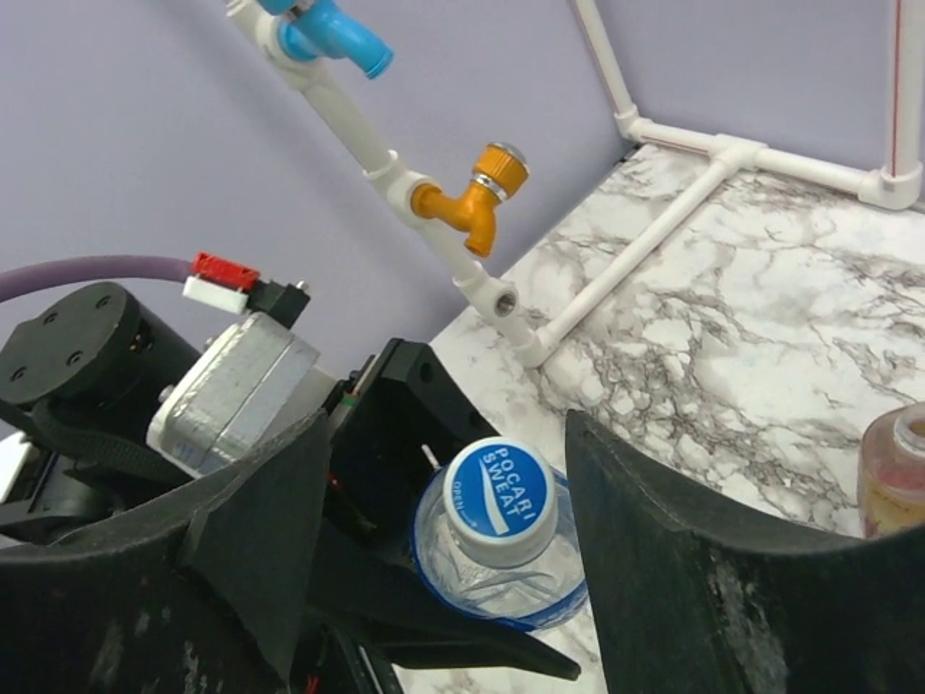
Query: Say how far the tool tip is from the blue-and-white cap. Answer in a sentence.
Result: Right now, the blue-and-white cap is 21 mm from the gripper tips.
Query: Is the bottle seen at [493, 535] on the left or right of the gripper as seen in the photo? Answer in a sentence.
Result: With respect to the fingers, the bottle seen at [493, 535] is located on the right.
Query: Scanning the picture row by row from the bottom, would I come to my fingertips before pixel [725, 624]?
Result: No.
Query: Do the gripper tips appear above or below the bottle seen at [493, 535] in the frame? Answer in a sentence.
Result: The gripper tips appear above the bottle seen at [493, 535] in the frame.
